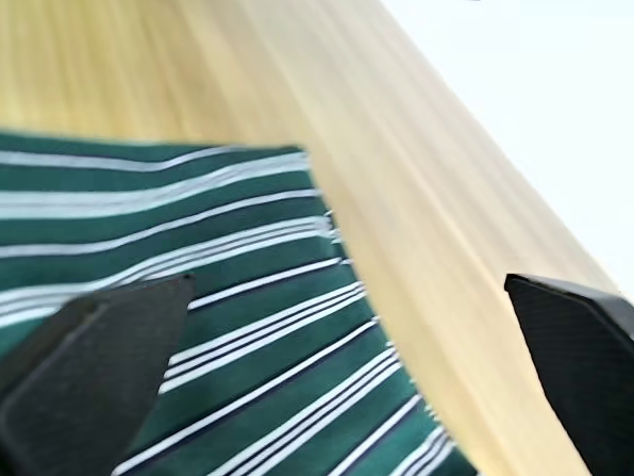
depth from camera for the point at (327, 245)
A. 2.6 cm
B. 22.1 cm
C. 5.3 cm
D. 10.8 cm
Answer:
B
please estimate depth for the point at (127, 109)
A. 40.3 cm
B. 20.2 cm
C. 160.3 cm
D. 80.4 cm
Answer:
B
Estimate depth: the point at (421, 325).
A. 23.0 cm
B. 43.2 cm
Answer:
A
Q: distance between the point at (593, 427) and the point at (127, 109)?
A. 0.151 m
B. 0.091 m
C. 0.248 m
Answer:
C
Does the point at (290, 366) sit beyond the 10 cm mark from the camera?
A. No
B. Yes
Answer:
B
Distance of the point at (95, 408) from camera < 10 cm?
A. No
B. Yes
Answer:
B
